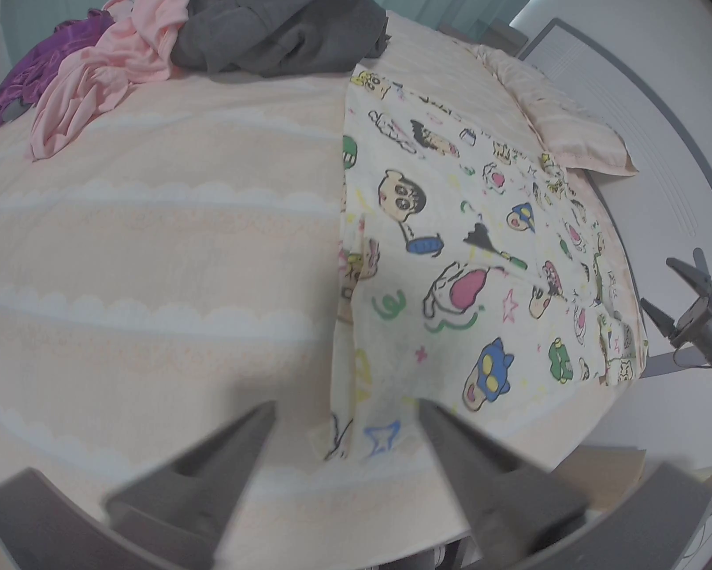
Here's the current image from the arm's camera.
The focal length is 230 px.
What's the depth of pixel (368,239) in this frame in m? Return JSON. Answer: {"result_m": 0.134}
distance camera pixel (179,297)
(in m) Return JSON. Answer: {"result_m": 0.098}
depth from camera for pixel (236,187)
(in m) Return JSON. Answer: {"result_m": 0.126}
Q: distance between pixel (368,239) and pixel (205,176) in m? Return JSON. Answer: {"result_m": 0.113}
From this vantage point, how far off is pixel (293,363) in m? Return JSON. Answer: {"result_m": 0.107}
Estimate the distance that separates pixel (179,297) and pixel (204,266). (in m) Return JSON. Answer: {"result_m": 0.021}
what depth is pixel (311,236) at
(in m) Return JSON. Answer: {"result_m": 0.133}
